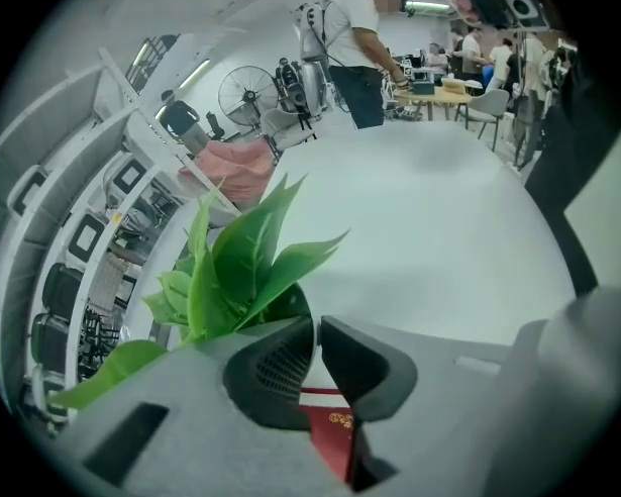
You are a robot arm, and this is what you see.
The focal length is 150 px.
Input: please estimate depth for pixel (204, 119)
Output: roughly 321.9 centimetres
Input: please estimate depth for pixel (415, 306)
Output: roughly 15.5 centimetres
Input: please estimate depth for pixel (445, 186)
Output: roughly 20.9 centimetres
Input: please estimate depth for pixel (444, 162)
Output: roughly 23.1 centimetres
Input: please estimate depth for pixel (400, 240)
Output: roughly 20.1 centimetres
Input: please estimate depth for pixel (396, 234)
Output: roughly 20.7 centimetres
